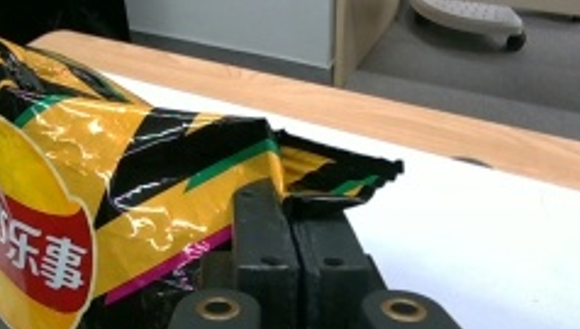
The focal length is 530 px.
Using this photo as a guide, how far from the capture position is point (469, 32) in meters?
1.92

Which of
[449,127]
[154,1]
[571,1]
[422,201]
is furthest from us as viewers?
[154,1]

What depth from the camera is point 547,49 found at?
5.945 feet

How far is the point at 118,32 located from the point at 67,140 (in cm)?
158.7

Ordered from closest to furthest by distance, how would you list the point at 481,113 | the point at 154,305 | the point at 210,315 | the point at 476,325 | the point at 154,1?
the point at 210,315 < the point at 154,305 < the point at 476,325 < the point at 481,113 < the point at 154,1

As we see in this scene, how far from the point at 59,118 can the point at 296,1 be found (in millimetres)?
1506

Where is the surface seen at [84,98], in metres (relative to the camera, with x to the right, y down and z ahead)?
(-0.050, -0.016, 0.125)

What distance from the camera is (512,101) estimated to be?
5.223 feet

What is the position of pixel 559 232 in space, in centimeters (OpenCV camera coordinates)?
(17.5, 4.5, 36.4)

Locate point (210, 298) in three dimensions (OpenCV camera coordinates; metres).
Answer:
(-0.011, 0.018, 0.069)

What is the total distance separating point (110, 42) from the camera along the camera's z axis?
64.8 cm

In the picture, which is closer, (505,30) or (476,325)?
(476,325)

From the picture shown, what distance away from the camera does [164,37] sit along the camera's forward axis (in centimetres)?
182.3

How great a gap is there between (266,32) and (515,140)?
4.147 feet

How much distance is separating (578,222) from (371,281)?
34.1 centimetres

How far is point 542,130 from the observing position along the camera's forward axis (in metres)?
1.48

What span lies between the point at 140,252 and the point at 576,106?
1.68m

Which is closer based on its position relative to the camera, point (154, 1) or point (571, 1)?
point (571, 1)

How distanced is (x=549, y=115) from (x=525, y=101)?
0.09 meters

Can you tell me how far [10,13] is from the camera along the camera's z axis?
56.45 inches

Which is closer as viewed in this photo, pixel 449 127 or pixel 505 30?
pixel 449 127

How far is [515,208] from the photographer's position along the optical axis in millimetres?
382

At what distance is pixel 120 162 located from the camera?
11.4 centimetres
